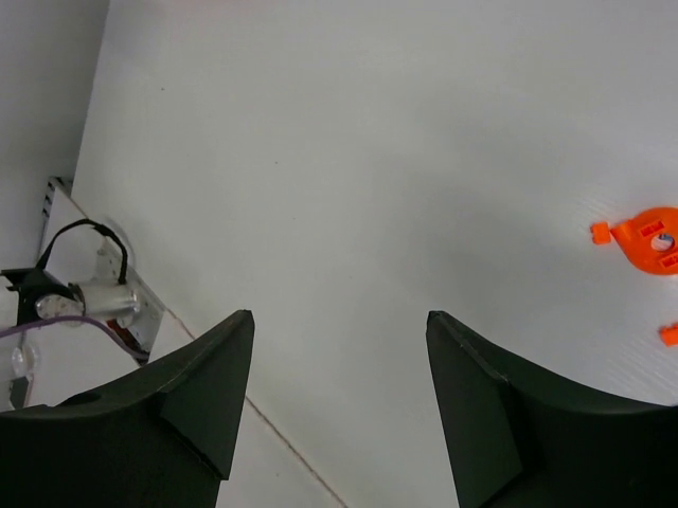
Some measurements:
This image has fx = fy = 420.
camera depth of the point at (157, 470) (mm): 73
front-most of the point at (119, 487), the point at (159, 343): point at (119, 487)
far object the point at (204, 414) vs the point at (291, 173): point at (291, 173)
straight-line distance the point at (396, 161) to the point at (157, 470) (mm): 360
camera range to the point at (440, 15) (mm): 366
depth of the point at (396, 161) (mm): 399
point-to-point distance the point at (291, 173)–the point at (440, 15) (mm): 215
